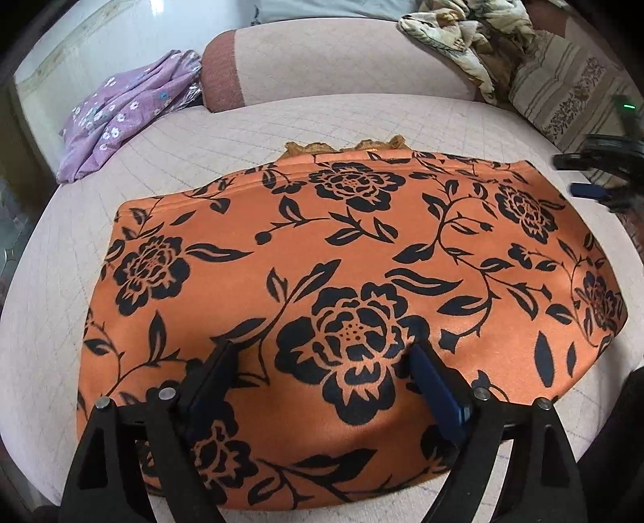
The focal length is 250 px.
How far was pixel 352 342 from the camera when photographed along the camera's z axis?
0.115m

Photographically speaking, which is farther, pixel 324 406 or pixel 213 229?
pixel 213 229

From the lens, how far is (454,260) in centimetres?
14.4

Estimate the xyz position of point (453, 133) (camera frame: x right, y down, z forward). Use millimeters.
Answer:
(214, -229, 309)

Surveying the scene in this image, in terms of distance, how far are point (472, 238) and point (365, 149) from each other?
0.152 metres

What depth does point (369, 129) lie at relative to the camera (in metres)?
0.305

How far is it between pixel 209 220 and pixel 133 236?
83mm

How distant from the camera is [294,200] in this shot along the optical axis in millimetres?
183

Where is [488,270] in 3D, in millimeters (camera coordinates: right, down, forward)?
(109, -3, 136)

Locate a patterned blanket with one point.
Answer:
(475,36)

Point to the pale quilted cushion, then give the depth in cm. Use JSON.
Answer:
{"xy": [241, 128], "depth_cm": 33.8}

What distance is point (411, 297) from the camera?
5.06 inches

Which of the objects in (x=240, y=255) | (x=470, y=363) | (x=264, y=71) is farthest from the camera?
(x=264, y=71)

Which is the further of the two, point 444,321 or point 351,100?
point 351,100

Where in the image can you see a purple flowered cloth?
[124, 117]

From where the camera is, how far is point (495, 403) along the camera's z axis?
60mm

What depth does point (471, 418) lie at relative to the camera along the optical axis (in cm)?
6.0

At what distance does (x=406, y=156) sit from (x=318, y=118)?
189 mm

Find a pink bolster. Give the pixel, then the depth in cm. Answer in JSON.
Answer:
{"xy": [322, 64], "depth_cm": 40.4}

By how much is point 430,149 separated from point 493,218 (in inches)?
6.04

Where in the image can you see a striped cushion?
[564,93]

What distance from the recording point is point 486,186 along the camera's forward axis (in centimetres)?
18.8
